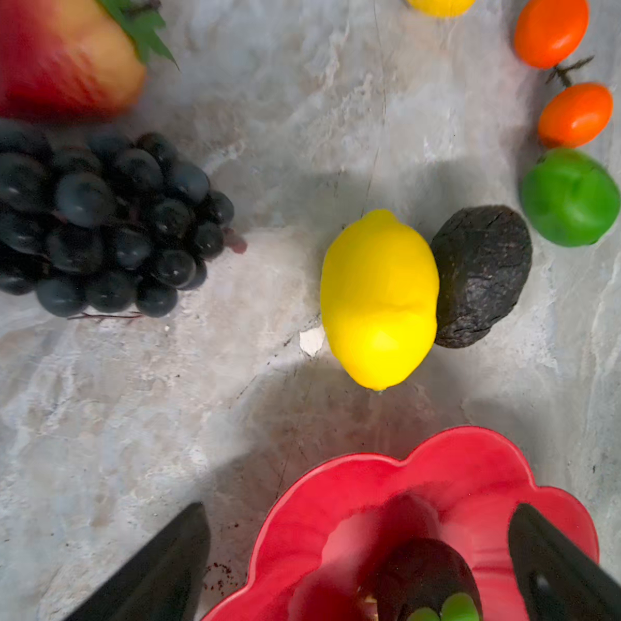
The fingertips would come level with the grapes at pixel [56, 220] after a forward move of 7 cm.
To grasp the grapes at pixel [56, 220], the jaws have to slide left.
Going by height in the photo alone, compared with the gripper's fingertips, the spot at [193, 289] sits higher.
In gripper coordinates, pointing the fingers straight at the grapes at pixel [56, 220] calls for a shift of 11 cm to the left and 6 cm up.
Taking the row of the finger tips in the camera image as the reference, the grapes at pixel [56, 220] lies above it.
